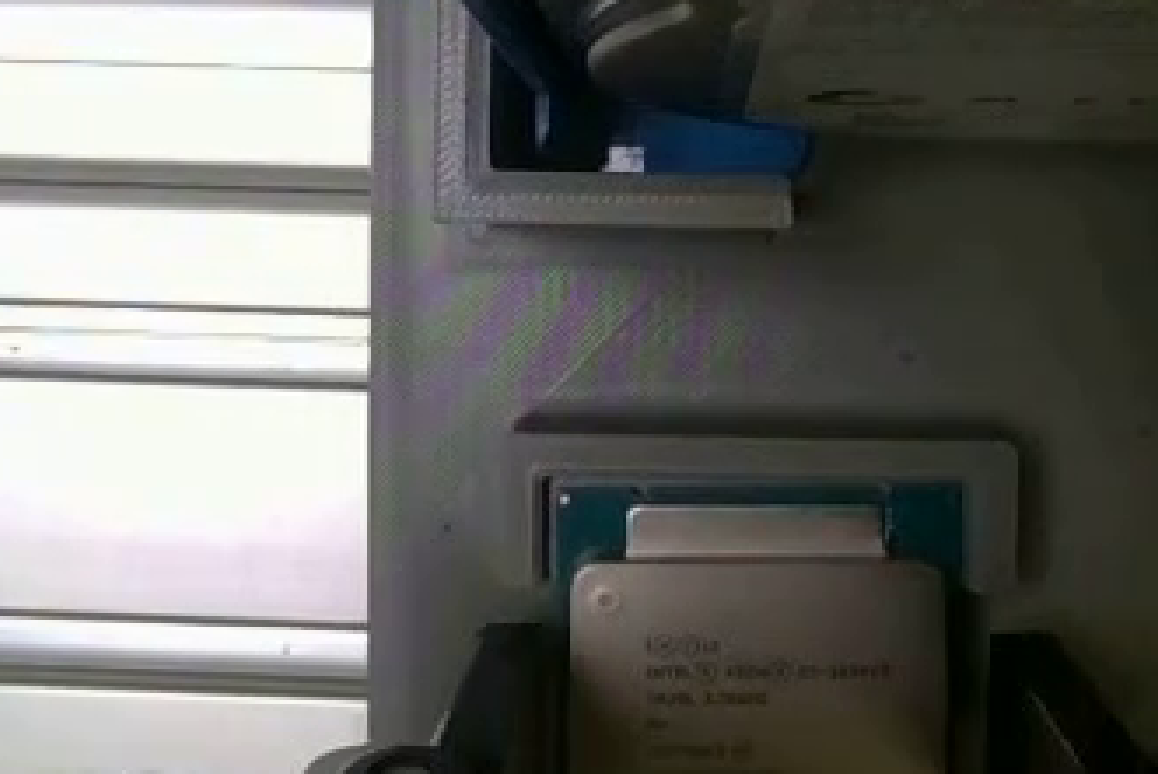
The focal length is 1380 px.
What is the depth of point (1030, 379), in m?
0.163
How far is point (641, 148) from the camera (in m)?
0.157
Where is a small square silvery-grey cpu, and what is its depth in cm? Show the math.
Location: (760, 702)
Opposite edges: (572, 724), (946, 724)
Size in the image = 946 − 572 = 374 px
Physical size ≈ 4.1 cm
Distance from the camera = focal length × physical size ÷ size in the image = 1380 × 4.1 ÷ 374 = 15.1 cm
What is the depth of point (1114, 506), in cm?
16.4
